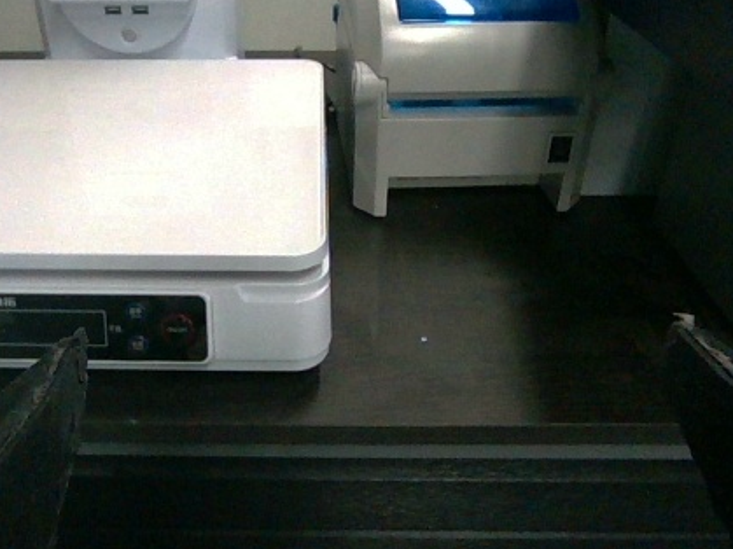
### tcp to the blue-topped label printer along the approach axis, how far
39.0 cm

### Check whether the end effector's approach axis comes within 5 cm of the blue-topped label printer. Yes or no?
No

